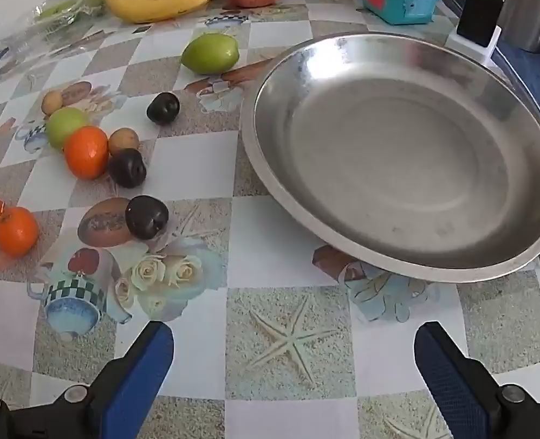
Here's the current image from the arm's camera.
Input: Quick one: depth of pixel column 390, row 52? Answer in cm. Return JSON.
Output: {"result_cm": 25.8}
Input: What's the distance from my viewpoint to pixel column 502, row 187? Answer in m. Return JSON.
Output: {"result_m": 0.200}
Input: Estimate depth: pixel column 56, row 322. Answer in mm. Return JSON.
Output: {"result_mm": 173}
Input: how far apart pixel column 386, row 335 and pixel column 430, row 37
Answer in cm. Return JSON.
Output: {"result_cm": 34.2}
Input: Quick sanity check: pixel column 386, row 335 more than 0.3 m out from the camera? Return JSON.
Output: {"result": false}
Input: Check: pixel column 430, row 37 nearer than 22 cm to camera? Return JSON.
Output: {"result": false}
